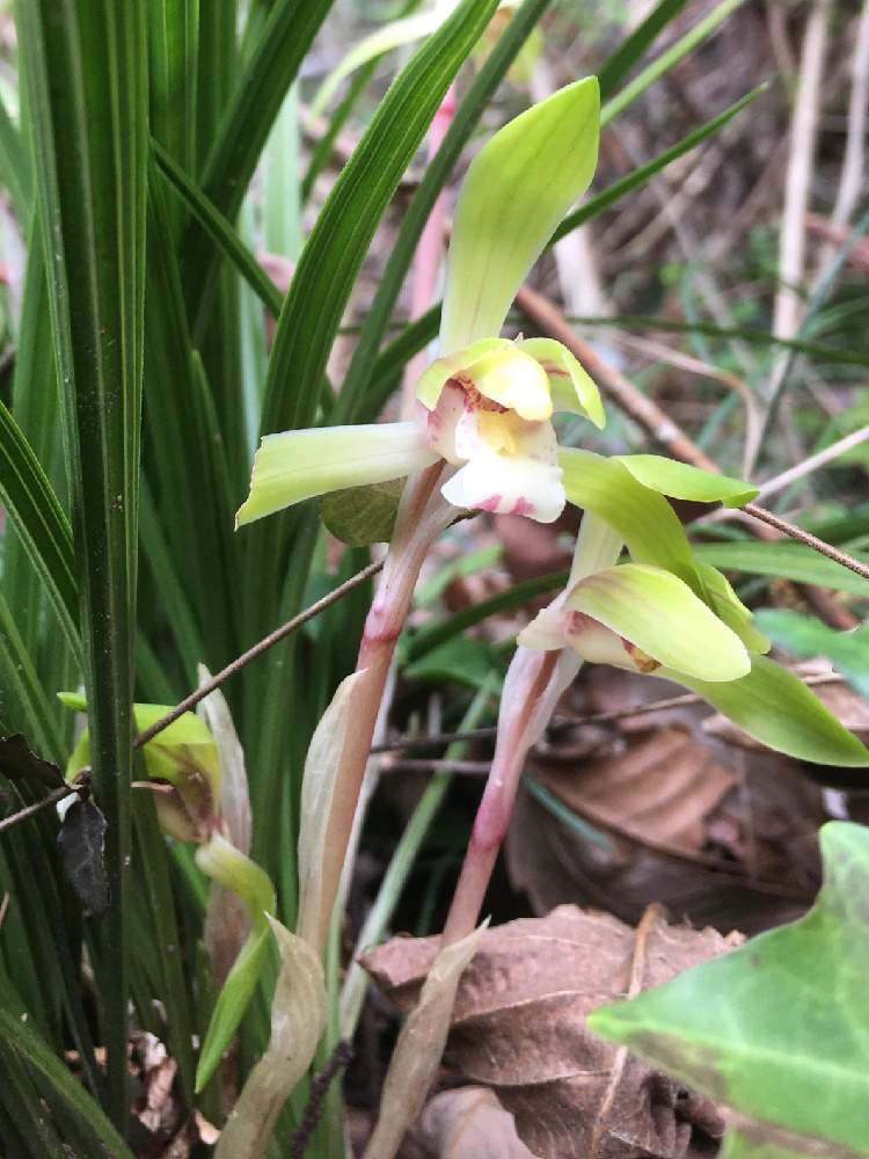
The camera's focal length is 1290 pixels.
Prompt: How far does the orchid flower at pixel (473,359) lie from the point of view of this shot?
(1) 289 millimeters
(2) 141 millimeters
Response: 2

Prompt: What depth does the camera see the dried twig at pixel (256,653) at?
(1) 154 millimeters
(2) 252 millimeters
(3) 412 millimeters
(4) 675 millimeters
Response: 1

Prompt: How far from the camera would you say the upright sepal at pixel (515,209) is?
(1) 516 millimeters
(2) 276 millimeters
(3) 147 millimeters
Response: 3

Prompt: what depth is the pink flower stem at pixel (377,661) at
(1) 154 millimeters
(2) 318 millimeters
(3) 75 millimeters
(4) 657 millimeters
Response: 1

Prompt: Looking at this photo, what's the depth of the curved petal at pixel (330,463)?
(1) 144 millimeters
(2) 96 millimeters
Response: 1

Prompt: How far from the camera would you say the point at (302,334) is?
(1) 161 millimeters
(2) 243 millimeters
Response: 1

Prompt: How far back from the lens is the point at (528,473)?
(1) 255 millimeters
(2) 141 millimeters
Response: 2

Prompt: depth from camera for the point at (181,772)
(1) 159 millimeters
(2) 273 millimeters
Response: 1

